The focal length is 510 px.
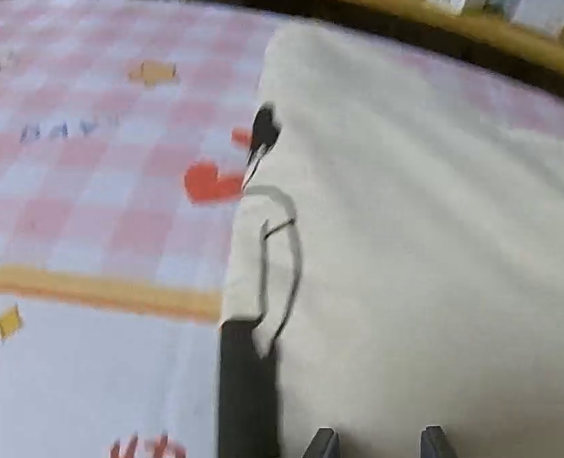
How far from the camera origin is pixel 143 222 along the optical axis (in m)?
0.223

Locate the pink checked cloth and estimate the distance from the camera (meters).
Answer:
[10, 156], 0.246 meters

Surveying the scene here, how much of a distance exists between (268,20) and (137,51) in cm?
12.9

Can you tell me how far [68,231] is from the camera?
21.3 centimetres

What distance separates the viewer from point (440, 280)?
18.6cm

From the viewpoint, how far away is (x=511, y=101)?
0.397 metres

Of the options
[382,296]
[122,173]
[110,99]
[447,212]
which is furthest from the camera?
[110,99]

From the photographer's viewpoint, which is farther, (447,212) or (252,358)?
(447,212)

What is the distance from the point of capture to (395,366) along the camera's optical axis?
16.2cm

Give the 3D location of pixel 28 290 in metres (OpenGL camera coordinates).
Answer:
(-0.105, -0.020, -0.185)

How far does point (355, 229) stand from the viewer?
19.8 cm

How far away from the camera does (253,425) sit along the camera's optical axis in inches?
5.89

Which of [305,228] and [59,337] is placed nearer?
[59,337]

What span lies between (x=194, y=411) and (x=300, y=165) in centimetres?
11.4

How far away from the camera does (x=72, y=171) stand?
24.3 cm

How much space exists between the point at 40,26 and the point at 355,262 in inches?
14.08

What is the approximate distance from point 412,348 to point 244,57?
0.266m

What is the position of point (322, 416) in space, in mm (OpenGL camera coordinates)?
(12, -59, -150)
